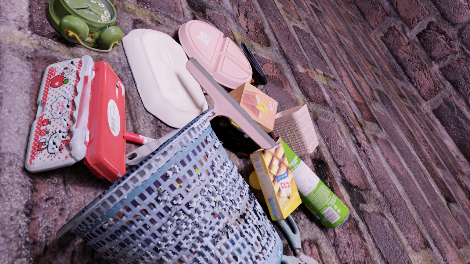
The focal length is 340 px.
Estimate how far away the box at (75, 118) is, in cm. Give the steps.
Opposite edges: (99, 61), (99, 178)
True size ≈ 17.7 cm
Size in the image = 178 - 61 = 117 px
Depth = focal length · true size / size in the image = 340 · 17.7 / 117 = 51.4 cm
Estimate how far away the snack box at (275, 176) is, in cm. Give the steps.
Opposite edges: (261, 148), (285, 218)
True size ≈ 14.9 cm
Size in the image = √((285 - 261)² + (218 - 148)²) = 74 px
Depth = focal length · true size / size in the image = 340 · 14.9 / 74 = 68.5 cm
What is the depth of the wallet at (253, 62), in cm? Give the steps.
Opposite edges: (244, 42), (256, 85)
True size ≈ 12.9 cm
Size in the image = √((256 - 244)² + (85 - 42)²) = 45 px
Depth = focal length · true size / size in the image = 340 · 12.9 / 45 = 97.5 cm
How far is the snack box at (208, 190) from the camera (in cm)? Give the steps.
Opposite edges: (170, 202), (248, 188)
True size ≈ 12.8 cm
Size in the image = √((248 - 170)² + (202 - 188)²) = 79 px
Depth = focal length · true size / size in the image = 340 · 12.8 / 79 = 55.1 cm
